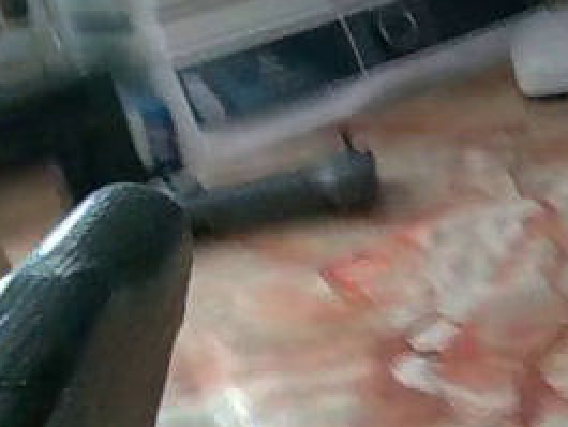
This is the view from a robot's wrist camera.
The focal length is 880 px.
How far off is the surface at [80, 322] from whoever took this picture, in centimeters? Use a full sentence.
From the viewpoint of this photo, the surface at [80, 322] is 7.5 cm away.
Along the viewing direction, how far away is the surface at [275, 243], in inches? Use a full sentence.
The surface at [275, 243] sits 25.5 in from the camera.
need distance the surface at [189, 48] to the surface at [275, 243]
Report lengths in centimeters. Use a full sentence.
The distance separating the surface at [189, 48] and the surface at [275, 243] is roughly 42.1 cm.
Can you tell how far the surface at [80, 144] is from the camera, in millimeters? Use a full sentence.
Along the camera's viewing axis, the surface at [80, 144] is 1052 mm out.
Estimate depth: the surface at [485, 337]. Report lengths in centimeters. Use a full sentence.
The surface at [485, 337] sits 44.1 cm from the camera.
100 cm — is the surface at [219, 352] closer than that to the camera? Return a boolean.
True
